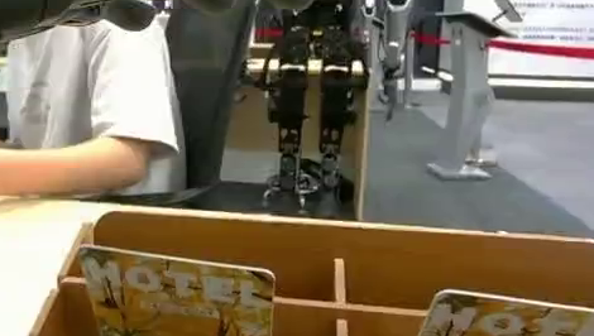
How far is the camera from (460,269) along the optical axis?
0.658ft

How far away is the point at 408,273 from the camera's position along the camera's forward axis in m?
0.201

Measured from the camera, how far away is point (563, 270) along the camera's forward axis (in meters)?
0.201

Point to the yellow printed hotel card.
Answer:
(177, 302)

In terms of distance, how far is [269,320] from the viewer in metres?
0.146

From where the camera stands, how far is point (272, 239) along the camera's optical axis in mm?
198

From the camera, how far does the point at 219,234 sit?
0.198 metres

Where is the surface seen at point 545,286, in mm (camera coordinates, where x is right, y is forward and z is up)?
(82, 202, -39)

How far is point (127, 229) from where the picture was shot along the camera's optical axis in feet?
0.647

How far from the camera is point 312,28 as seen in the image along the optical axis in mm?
2319

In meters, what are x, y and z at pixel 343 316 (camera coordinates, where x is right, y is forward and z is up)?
(0.013, 0.175, -0.045)

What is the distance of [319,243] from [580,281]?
8.7cm
